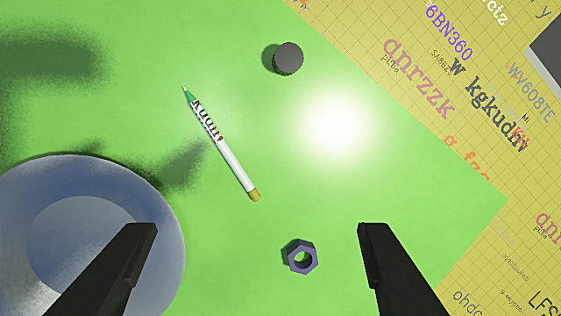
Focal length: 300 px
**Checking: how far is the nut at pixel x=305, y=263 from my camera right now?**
Approximately 275 mm

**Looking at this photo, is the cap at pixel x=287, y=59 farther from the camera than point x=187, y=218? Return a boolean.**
False

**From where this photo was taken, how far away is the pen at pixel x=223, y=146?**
Approximately 247 mm

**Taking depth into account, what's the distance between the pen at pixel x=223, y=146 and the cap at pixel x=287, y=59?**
Approximately 85 mm

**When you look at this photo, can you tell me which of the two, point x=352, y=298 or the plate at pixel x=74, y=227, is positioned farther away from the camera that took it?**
Point x=352, y=298

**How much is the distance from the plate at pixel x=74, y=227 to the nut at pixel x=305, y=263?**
Approximately 197 mm

